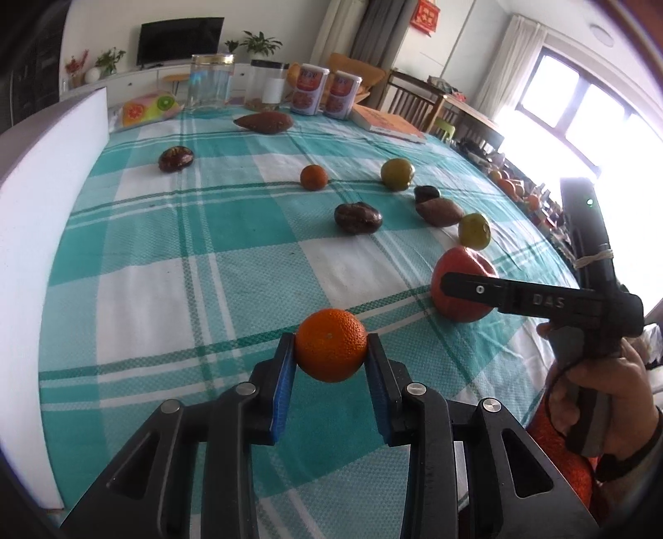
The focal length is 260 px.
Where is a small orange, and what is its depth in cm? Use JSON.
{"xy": [330, 341], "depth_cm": 11.0}
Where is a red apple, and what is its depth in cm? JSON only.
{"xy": [459, 259], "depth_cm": 19.3}
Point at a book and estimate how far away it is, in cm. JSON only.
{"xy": [388, 124], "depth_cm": 55.6}
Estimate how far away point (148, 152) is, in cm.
26.2
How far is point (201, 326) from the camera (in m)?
0.15
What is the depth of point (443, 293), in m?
0.19
